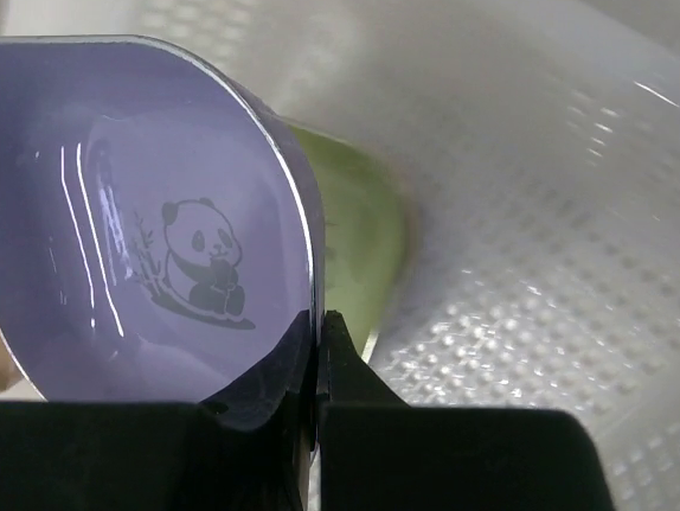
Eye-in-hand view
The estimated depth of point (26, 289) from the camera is 0.19 meters.
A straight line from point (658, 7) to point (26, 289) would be 0.30 meters long.
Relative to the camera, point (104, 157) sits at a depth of 0.19 meters.
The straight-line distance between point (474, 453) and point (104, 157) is 0.20 meters.
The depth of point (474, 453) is 0.03 meters.
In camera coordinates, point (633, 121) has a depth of 0.21 meters.
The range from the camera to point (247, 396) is 0.08 meters.
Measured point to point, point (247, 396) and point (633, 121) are 0.21 meters apart.
